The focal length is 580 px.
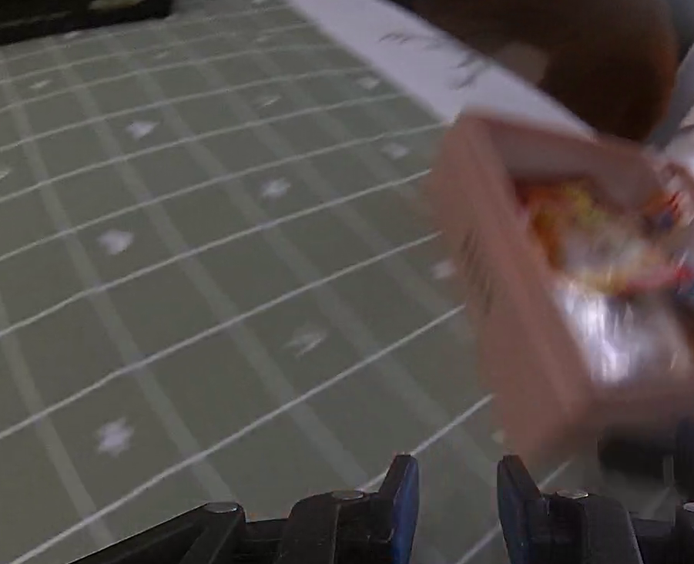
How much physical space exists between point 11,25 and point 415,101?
365 millimetres

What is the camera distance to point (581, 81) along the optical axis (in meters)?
0.891

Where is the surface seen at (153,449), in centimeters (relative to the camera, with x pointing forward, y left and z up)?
(21.6, 8.0, -6.4)

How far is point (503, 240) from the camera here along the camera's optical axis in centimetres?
26.5

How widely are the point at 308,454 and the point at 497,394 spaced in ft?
0.319

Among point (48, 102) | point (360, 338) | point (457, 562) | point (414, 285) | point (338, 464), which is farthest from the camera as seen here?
point (48, 102)

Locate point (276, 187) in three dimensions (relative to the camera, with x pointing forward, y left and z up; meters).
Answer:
(0.343, 0.043, 0.057)

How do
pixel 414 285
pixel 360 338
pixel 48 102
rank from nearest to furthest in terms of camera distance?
1. pixel 360 338
2. pixel 414 285
3. pixel 48 102

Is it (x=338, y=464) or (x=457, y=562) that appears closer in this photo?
(x=457, y=562)

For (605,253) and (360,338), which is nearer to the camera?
(360,338)

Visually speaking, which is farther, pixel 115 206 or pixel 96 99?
pixel 96 99

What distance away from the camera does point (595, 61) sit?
871 millimetres

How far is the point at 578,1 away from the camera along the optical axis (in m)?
0.883

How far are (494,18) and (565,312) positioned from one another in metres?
0.927

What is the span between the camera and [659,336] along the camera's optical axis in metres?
0.283

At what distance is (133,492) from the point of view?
0.202m

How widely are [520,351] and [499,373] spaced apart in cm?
2.4

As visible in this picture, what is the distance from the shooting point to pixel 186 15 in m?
0.500

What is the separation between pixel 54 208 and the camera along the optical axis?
11.54 inches

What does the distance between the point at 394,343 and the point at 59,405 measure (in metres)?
0.161

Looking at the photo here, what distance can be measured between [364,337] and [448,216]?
9.6 cm

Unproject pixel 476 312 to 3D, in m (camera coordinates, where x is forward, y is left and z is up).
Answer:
(0.293, -0.067, -0.016)

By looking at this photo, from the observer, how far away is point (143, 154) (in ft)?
1.117
